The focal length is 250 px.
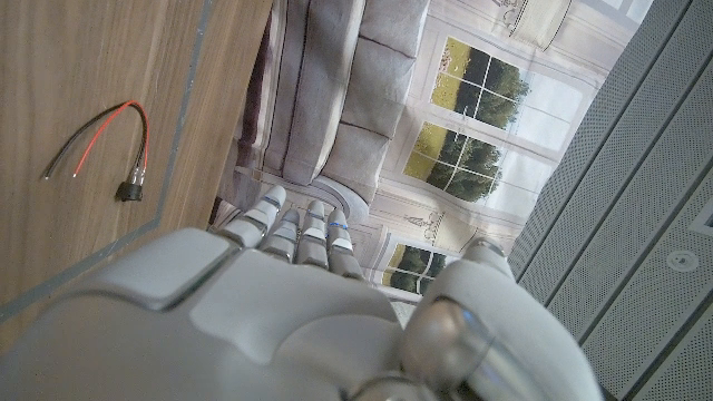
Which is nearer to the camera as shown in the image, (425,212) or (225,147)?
(225,147)

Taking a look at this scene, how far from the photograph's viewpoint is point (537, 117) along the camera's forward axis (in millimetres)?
665

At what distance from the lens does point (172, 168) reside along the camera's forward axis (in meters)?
0.393

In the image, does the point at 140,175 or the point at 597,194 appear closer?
the point at 140,175

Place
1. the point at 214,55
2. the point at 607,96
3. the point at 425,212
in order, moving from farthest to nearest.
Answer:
the point at 607,96
the point at 425,212
the point at 214,55

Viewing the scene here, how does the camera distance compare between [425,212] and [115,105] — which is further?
[425,212]

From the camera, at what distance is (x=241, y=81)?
531mm

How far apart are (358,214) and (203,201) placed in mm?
381

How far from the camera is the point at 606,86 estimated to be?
1.342 metres

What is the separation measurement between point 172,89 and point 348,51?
0.385m

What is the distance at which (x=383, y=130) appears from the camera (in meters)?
0.661

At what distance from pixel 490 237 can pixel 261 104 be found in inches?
29.11

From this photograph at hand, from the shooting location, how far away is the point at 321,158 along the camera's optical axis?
671 mm

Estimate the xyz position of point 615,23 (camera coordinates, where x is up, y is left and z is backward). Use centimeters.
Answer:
(43.0, -64.5, -62.4)

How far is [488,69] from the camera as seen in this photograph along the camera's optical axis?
0.626 m

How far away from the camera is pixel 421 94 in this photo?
2.000 ft

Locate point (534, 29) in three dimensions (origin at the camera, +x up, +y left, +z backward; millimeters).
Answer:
(415, -437, -619)

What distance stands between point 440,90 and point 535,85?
26.3 cm

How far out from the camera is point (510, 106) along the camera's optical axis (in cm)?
65.0

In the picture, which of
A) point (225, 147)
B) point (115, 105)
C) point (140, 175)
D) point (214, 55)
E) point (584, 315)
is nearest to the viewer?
point (115, 105)

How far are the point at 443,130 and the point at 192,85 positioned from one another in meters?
0.537

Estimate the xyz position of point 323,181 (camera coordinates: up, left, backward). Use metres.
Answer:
(0.070, 0.098, -0.676)

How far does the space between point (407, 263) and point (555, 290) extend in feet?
3.233
